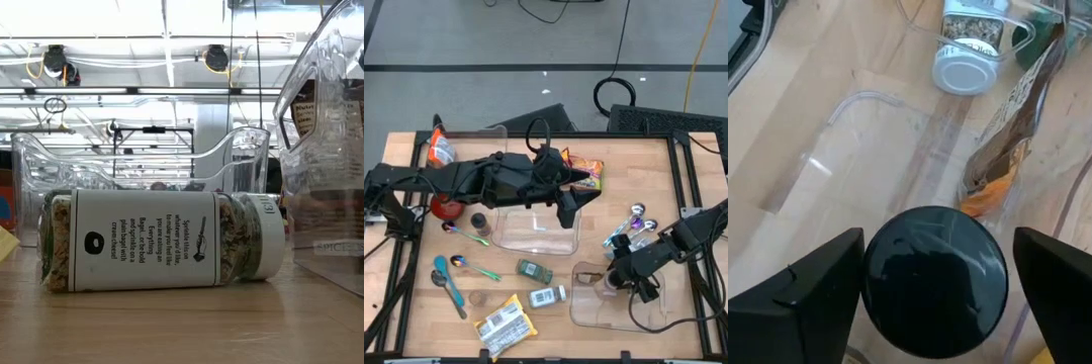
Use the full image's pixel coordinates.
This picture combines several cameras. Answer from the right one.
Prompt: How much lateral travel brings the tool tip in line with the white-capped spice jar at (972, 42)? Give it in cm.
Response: It's 3.2 centimetres to the right.

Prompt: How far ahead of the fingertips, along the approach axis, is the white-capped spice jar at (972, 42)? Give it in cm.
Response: 13.7 centimetres in the pointing direction.

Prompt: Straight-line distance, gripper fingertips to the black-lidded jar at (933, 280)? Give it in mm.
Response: 24 millimetres from the fingertips.

